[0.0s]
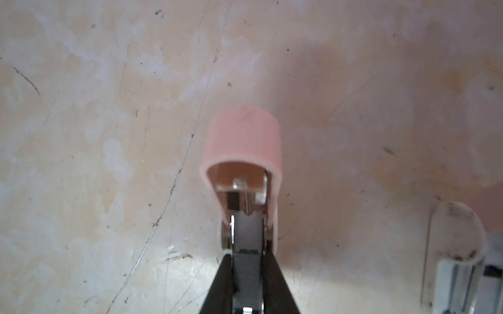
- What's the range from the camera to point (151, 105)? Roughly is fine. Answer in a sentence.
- It's about 119 mm away.
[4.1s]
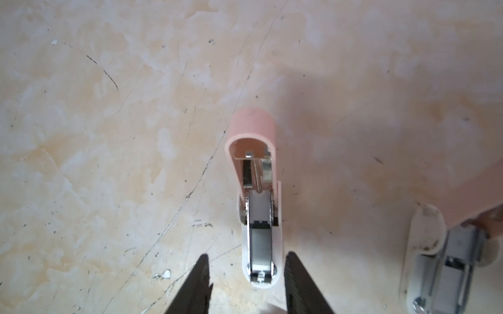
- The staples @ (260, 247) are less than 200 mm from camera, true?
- yes
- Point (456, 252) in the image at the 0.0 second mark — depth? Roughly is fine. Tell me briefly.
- Roughly 98 mm from the viewpoint.
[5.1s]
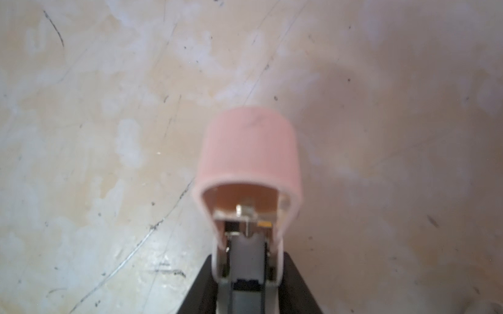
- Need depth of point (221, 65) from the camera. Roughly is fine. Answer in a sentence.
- Its depth is about 106 mm.
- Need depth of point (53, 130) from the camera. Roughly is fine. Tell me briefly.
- Roughly 109 mm from the viewpoint.
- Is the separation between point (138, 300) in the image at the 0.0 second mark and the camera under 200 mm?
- yes
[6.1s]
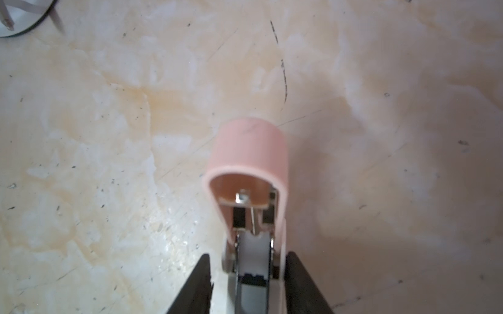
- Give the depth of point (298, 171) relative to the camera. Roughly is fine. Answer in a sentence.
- Point (298, 171) sits about 113 mm away.
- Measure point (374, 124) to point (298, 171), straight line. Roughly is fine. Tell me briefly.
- About 46 mm.
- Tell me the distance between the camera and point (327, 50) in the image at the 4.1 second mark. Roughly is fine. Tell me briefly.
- Maybe 149 mm.
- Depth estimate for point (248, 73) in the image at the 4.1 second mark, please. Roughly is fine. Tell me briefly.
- 156 mm, roughly.
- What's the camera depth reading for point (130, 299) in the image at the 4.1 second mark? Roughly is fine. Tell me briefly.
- 159 mm or so.
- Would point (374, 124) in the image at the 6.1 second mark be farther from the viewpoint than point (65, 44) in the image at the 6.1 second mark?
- no
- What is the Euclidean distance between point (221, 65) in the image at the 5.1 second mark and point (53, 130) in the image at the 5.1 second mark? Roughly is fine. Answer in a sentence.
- That's roughly 99 mm.
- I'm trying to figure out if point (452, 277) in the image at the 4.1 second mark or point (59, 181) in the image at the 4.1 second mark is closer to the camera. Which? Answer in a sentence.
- Point (452, 277) in the image at the 4.1 second mark is the nearer one.
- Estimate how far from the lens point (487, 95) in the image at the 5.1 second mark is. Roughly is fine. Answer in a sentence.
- I'd say 100 mm.
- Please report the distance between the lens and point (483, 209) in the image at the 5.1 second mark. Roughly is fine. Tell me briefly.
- Depth: 100 mm.
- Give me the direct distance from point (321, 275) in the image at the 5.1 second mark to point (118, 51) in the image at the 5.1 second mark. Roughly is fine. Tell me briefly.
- Close to 152 mm.
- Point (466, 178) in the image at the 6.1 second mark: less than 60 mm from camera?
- no
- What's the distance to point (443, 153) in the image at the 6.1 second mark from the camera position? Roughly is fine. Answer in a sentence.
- That's 105 mm.
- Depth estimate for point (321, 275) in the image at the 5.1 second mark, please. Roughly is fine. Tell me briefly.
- About 103 mm.
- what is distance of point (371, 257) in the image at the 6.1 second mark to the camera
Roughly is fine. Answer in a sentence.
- It's about 105 mm away.
